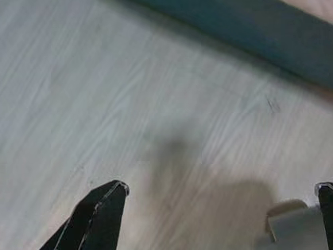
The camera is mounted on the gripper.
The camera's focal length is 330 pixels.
**How far from the camera would you say the pale wooden floor @ (66,80) is?
(A) 83.4 centimetres
(B) 51.8 centimetres**
(B)

**How far away from the viewer does the point at (24,208) sit?
(A) 47.7 centimetres
(B) 26.2 centimetres
(C) 14.4 centimetres**
(A)

**Is the point at (169,227) set back farther from the camera than the point at (70,61)?
(A) Yes
(B) No**
(B)

**Checking: how far is the point at (214,113) from my camera right now?
(A) 76.9 centimetres
(B) 45.1 centimetres**
(B)

**How far does the camera sit from the point at (201,70)?
(A) 26.9 centimetres
(B) 83.3 centimetres
(C) 47.3 centimetres**
(C)

**How far is the point at (107,178) from me, looking through this camera?
(A) 25.9 centimetres
(B) 81.7 centimetres
(C) 46.1 centimetres**
(C)

